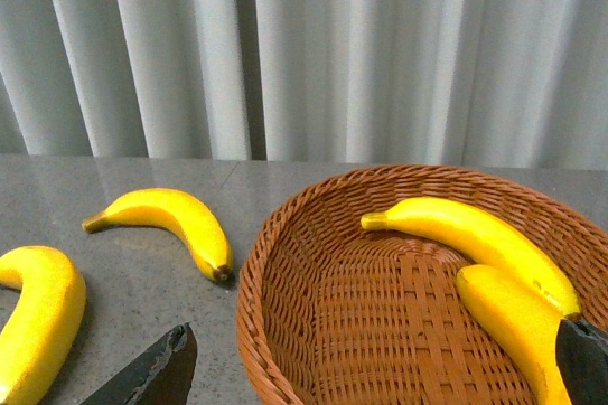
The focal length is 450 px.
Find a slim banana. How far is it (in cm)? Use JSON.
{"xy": [458, 225], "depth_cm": 37.8}
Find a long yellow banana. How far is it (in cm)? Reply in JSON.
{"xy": [24, 363], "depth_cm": 25.8}
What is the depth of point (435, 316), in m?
0.324
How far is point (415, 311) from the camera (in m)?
0.329
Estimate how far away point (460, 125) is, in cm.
62.4
